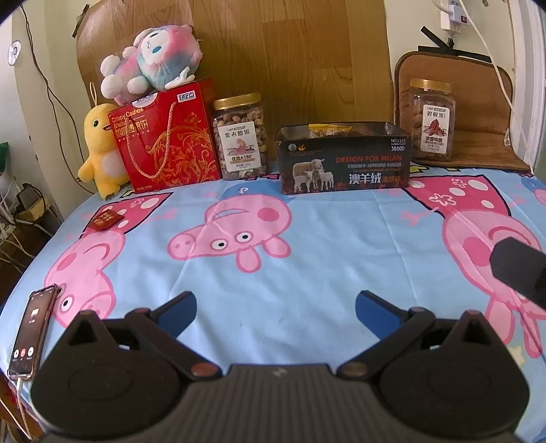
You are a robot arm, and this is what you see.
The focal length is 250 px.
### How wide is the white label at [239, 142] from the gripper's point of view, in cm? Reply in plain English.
The true width of the white label at [239, 142] is 6 cm.

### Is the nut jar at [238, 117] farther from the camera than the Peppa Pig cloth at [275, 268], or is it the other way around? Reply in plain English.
Of the two, the nut jar at [238, 117] and the Peppa Pig cloth at [275, 268], the farther is the nut jar.

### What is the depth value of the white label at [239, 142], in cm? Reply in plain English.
In camera coordinates, the white label at [239, 142] has a depth of 42 cm.

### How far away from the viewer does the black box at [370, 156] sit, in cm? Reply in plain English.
From the viewpoint of this photo, the black box at [370, 156] is 33 cm away.

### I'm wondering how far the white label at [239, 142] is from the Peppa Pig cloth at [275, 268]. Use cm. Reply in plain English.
The vector from the Peppa Pig cloth at [275, 268] to the white label at [239, 142] has a length of 26 cm.

